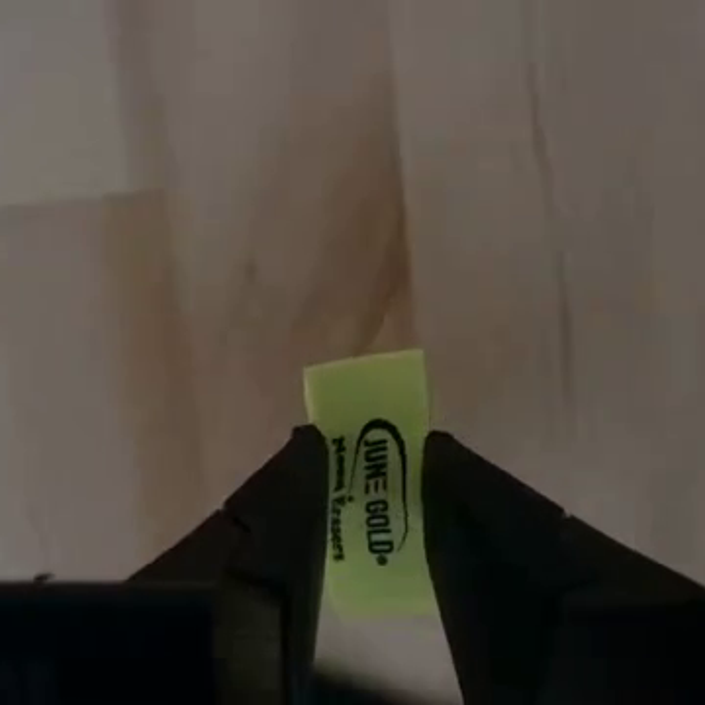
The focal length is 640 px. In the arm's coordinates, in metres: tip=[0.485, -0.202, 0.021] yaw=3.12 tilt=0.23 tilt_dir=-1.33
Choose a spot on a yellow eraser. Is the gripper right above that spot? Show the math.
Yellow eraser: pixel (371, 480)
Going straight down, the gripper lands at: (384, 468)
Gap right in the picture ≈ -0.002 m
Gap up in the picture ≈ -0.002 m
Picture right, in the arm's axes = (cos(yaw), sin(yaw)) = (cos(3.12), sin(3.12)) = (-1.000, 0.022)
Picture up, in the arm's axes = (-sin(yaw), cos(yaw)) = (-0.022, -1.000)
Move = gap right · picture right + gap up · picture up = -0.002 · (-1.000, 0.022) + (-0.002) · (-0.022, -1.000) = (0.002, 0.002) m
Target = tip + move = (0.485, -0.202) + (0.002, 0.002) = (0.487, -0.200) m
Length of the move = √(0.002² + 0.002²) = 0.003 m
Lined up (within 0.02 m)? 0.003 < 0.02, so yes
